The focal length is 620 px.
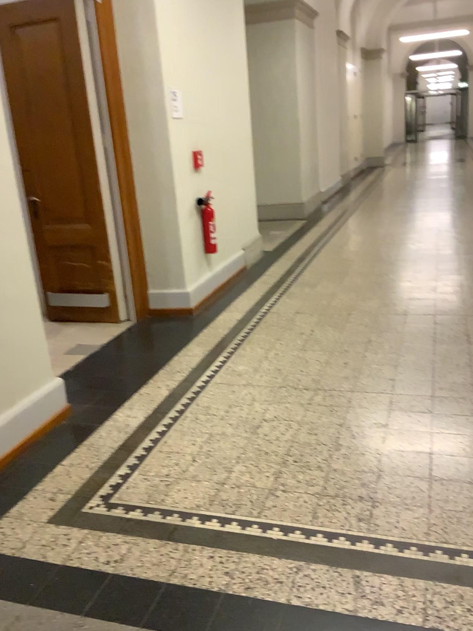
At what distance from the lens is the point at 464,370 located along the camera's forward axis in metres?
3.46

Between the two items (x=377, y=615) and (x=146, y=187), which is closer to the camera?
(x=377, y=615)

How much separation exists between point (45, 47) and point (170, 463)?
3223mm

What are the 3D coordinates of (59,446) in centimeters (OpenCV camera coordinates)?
(-85, 63, 297)

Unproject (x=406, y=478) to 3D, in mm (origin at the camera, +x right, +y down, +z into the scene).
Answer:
(682, 654, 2509)

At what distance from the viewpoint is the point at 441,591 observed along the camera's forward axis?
189 cm

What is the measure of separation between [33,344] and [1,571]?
50.0 inches

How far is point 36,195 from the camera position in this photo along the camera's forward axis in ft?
15.8

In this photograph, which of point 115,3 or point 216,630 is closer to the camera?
point 216,630

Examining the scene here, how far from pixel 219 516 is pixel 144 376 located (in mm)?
1525

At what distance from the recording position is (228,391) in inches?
135

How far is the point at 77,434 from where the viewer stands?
3073mm

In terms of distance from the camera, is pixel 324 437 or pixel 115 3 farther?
pixel 115 3

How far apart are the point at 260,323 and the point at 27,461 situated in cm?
212

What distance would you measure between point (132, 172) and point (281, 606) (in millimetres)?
3598

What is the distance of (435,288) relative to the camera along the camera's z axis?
16.4 ft

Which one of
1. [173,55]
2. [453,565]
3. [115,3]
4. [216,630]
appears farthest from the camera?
[173,55]

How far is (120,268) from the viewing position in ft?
15.5

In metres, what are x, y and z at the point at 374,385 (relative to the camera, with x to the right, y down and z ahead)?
(0.75, 0.38, 3.38)

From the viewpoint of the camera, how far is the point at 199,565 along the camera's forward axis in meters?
2.09

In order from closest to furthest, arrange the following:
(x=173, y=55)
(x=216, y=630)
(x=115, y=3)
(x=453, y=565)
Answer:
1. (x=216, y=630)
2. (x=453, y=565)
3. (x=115, y=3)
4. (x=173, y=55)

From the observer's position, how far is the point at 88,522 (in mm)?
2362

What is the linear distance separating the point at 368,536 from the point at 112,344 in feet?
8.62
